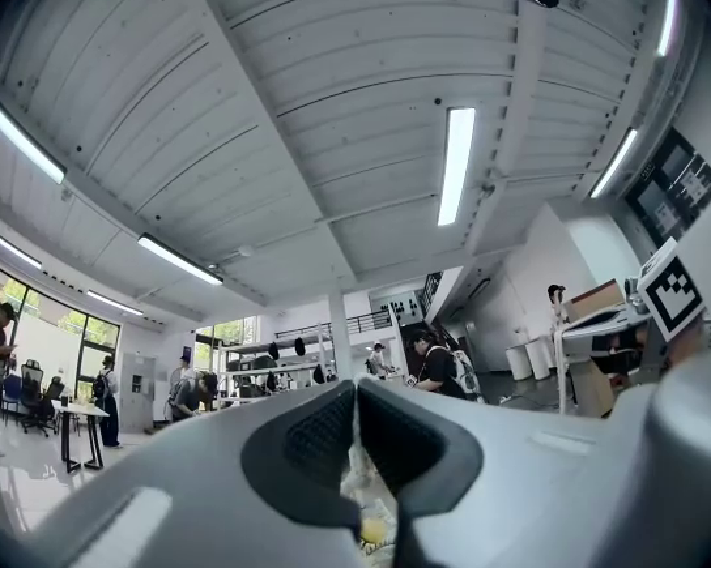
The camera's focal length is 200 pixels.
farther object (pixel [250, 199] | pixel [367, 200]) = pixel [367, 200]
camera-nearest of pixel [314, 197] and pixel [281, 214] = pixel [314, 197]
viewer distance to pixel [475, 253] (metres) = 3.24
measured depth of pixel [374, 281] (metres) = 3.49
range to pixel [524, 277] (metres) = 3.38
Euclidean distance pixel [524, 277] to pixel [475, 253] (metres) = 1.44
